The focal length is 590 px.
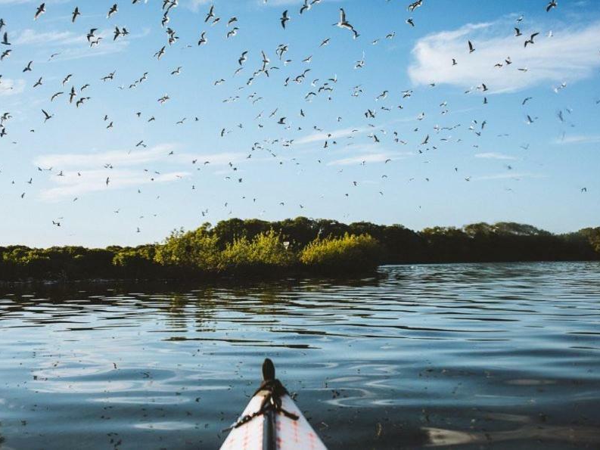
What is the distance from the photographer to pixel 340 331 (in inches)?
636

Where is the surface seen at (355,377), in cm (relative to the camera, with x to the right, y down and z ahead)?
(97, 263, 1024)

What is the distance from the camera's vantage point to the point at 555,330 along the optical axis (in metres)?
15.8

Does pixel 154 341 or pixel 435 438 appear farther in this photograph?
pixel 154 341

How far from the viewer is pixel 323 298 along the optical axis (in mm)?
28424

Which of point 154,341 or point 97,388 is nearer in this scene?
point 97,388

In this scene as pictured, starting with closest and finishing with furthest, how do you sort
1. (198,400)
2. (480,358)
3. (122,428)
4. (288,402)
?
(288,402)
(122,428)
(198,400)
(480,358)

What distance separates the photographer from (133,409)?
8360 mm

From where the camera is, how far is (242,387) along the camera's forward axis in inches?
376

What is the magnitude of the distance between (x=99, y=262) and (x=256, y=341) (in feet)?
133

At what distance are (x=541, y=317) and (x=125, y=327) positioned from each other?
13.2 meters

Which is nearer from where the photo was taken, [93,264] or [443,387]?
[443,387]

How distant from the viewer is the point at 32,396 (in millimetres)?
9228

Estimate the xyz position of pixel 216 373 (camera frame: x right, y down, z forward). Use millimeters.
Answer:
(-1499, 2675, 10693)

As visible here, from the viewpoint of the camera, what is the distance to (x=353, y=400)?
8607 mm

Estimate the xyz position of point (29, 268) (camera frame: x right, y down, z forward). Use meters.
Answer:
(-22.09, 3.54, 48.74)

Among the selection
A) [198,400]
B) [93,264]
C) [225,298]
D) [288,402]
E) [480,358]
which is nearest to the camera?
[288,402]

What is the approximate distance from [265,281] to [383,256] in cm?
2686

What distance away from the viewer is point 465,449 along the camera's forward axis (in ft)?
21.4

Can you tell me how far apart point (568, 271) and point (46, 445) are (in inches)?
2403

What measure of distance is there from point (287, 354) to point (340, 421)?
5153 mm

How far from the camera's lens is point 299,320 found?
1895cm

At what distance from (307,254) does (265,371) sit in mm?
52792
